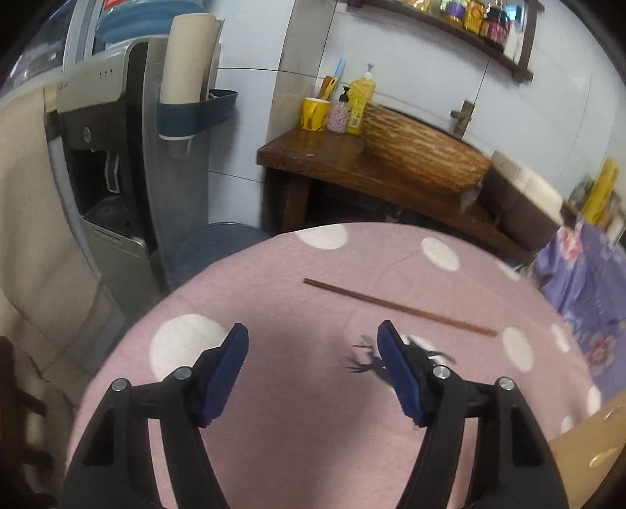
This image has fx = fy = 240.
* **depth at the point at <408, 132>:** 17.1 in
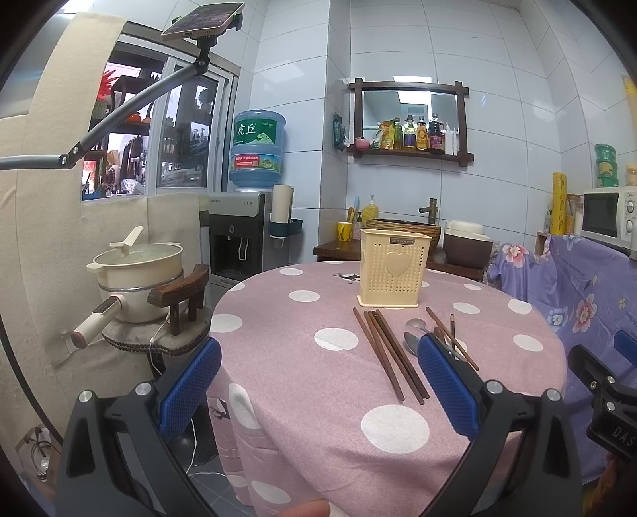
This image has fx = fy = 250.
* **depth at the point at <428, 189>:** 51.3 in
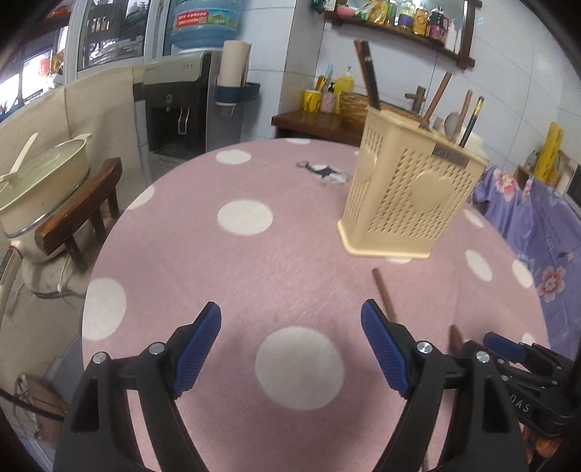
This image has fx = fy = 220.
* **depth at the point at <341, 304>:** 7.9 in
